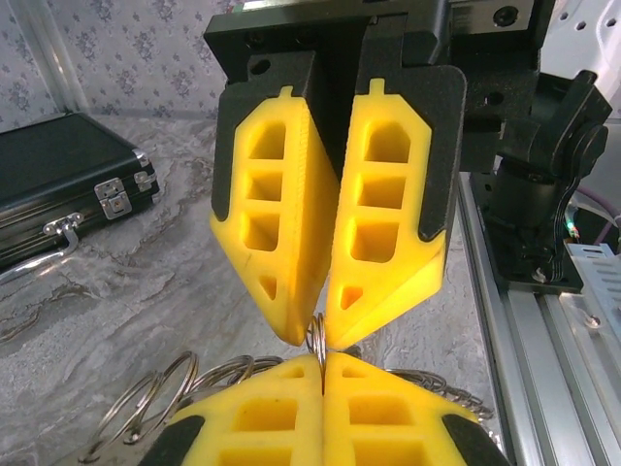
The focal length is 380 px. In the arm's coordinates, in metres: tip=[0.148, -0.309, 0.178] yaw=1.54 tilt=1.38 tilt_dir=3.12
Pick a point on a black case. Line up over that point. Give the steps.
Black case: at (65, 165)
Where the gripper would land: (320, 376)
Error right in the picture ≈ -0.265 m
Error up in the picture ≈ 0.295 m
Picture right, in the arm's axes = (cos(yaw), sin(yaw)) = (cos(1.54), sin(1.54)) = (0.031, 1.000)
Picture up, in the arm's axes = (-sin(yaw), cos(yaw)) = (-1.000, 0.031)
Move = error right * picture right + error up * picture up = -0.265 * (0.031, 1.000) + 0.295 * (-1.000, 0.031) = (-0.303, -0.256) m
Goal = tip + move = (0.148, -0.309) + (-0.303, -0.256) = (-0.155, -0.565) m
Length of the move = sqrt((-0.303)^2 + (-0.256)^2) = 0.397 m
Lined up already (within 0.02 m)? 0.397 >= 0.02, so no
